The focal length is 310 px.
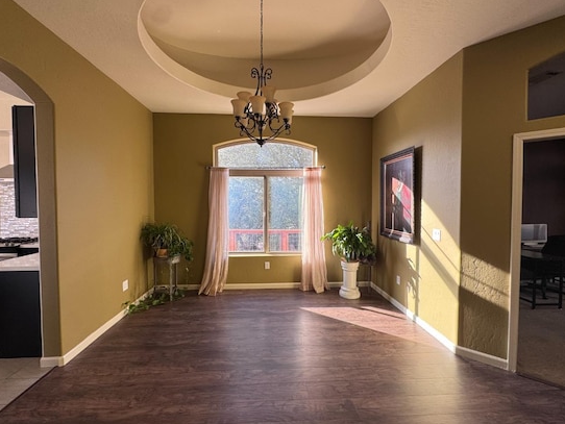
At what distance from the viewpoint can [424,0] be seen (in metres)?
2.19

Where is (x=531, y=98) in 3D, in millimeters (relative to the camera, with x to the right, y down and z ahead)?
(2445, -1120, 3041)

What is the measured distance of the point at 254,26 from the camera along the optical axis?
329 centimetres

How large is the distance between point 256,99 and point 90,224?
2.14 m

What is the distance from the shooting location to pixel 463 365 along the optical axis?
9.17ft

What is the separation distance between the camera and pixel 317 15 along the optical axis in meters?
3.07

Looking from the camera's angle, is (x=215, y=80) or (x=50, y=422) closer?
(x=50, y=422)

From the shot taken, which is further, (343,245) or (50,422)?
(343,245)

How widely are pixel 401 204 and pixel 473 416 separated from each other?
2.44 metres

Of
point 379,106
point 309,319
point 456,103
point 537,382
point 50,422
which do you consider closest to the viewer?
point 50,422

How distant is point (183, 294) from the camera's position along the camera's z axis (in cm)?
478

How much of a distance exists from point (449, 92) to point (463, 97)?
0.22 metres

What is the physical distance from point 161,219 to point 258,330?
102 inches

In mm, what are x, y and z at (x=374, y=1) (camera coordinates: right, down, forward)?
(852, -1952, 2844)

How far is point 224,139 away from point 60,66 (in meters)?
2.54

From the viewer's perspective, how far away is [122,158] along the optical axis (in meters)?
3.86

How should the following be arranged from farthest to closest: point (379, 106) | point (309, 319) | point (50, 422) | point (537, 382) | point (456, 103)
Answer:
point (379, 106), point (309, 319), point (456, 103), point (537, 382), point (50, 422)

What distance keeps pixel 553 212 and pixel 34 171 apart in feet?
26.2

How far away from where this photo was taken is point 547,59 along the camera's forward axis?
8.27 ft

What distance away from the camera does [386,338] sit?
3.33 meters

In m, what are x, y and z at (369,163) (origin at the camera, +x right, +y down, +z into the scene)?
(1.47, -0.83, 5.19)

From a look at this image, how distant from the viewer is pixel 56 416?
2.10 metres

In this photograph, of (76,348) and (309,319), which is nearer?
(76,348)
